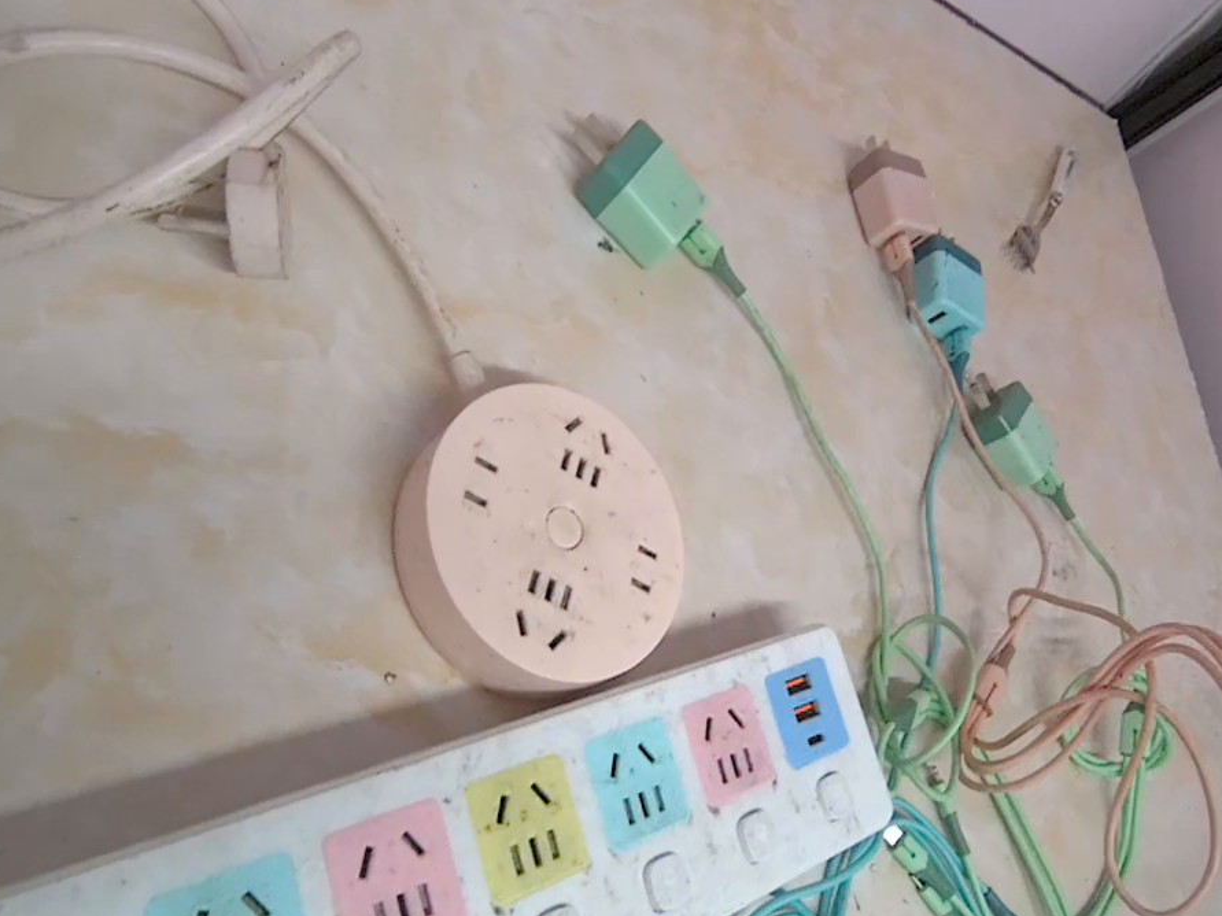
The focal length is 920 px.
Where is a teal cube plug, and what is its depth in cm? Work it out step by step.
Position in the image: (643, 195)
Endpoints: (605, 156), (684, 236)
Span in pixels = sqrt((684 - 605)^2 + (236 - 156)^2) = 112 px
Actual span: about 4.5 cm
Depth = focal length * actual span / span in pixels = 920 * 4.5 / 112 = 37.0 cm
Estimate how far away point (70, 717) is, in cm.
24.2
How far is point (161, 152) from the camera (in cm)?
30.1
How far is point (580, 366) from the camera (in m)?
0.378
